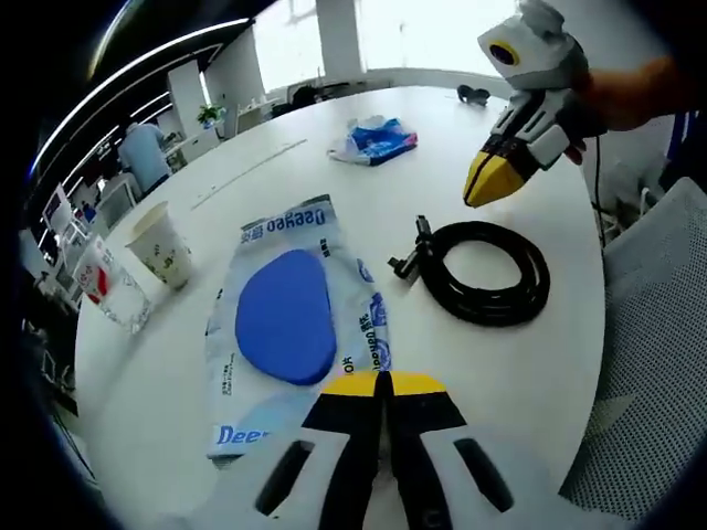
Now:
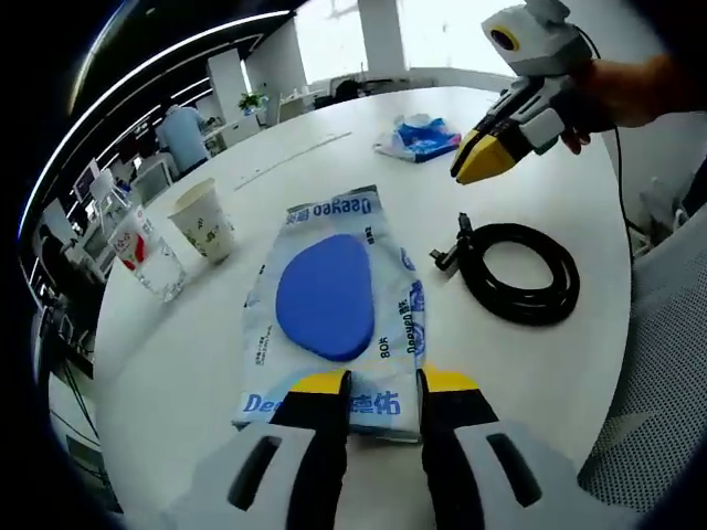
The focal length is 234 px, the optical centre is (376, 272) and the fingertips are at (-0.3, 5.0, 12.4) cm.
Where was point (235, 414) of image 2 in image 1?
[209, 447]
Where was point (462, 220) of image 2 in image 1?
[420, 223]
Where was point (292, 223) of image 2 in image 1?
[247, 242]
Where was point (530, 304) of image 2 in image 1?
[498, 305]
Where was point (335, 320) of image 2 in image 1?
[295, 343]
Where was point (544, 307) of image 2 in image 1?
[512, 307]
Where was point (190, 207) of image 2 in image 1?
[145, 233]
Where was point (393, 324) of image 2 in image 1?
[356, 342]
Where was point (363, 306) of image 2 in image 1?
[323, 325]
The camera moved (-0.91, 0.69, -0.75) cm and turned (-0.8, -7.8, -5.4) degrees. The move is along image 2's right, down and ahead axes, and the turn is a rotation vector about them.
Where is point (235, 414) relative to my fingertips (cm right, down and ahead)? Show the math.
Match in image 1: (209, 447)
Lens distortion: too large to triangulate
Depth ≈ 11.7 cm
Right of the camera ≈ -9.7 cm
Down from the camera ≈ 9.8 cm
From the fingertips = (right, down, depth) − fingertips = (-9.7, 9.8, 11.7) − (-0.3, 5.0, 12.4) = (-9.4, 4.8, -0.7) cm
Would closing now pinch that exact spot? no
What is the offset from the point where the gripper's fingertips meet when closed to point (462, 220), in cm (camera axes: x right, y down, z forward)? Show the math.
Match in image 1: (420, 223)
Lens distortion: small
Corrected for the turn = (420, 223) rotated by (0.8, 7.8, 5.4) degrees = (459, 224)
Disparity in y = 224 − 220 = 4 px, too small to triangulate
Depth ≈ 18.5 cm
Right of the camera ≈ 7.3 cm
Down from the camera ≈ -4.4 cm
From the fingertips = (right, down, depth) − fingertips = (7.3, -4.4, 18.5) − (-0.3, 5.0, 12.4) = (7.6, -9.4, 6.1) cm
Would closing now pinch that exact spot? no
